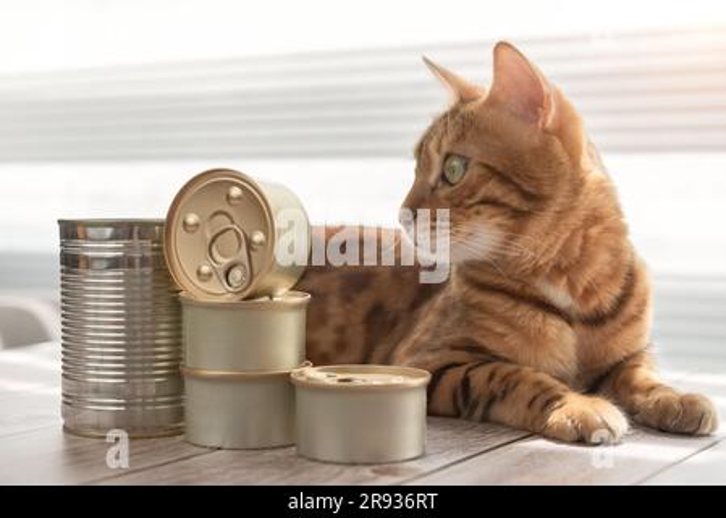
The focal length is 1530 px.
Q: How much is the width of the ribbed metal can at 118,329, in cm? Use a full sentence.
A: From the image, the width of the ribbed metal can at 118,329 is estimated at 6.6 cm.
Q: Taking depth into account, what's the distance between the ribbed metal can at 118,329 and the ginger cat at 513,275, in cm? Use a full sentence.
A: The vector from the ribbed metal can at 118,329 to the ginger cat at 513,275 has a length of 25.9 cm.
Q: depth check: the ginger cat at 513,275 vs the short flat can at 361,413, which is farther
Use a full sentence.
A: In terms of distance to the camera, between the ginger cat at 513,275 and the short flat can at 361,413 the larger belongs to the ginger cat.
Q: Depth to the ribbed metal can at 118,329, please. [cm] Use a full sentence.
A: The ribbed metal can at 118,329 appears at a camera distance of 84.7 cm.
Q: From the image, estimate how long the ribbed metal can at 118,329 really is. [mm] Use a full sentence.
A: The length of the ribbed metal can at 118,329 is about 120 mm.
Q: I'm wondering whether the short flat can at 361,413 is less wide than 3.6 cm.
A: no
